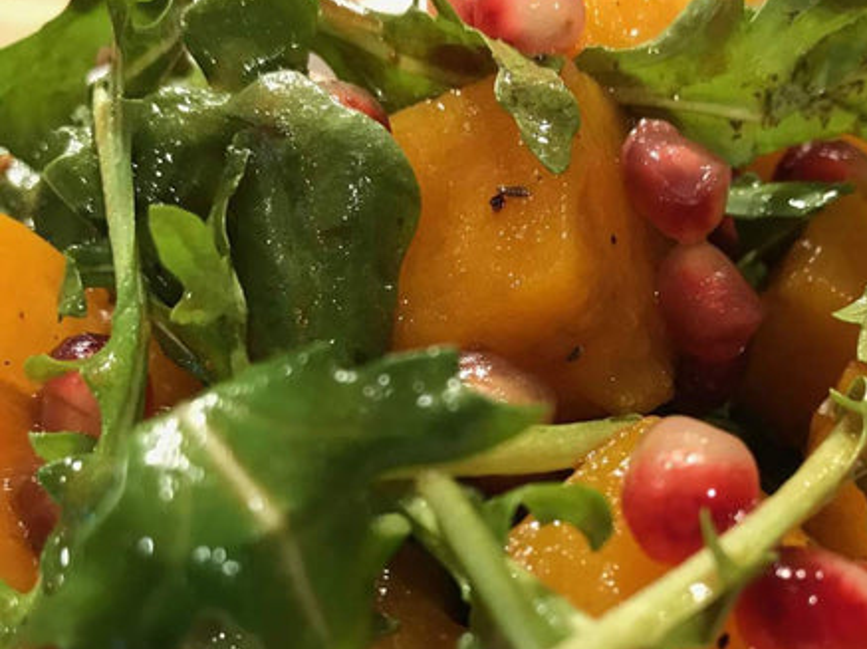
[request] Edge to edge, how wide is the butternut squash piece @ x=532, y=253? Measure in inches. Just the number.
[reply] 0.8
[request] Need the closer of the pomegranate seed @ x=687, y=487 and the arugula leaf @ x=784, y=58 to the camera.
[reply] pomegranate seed
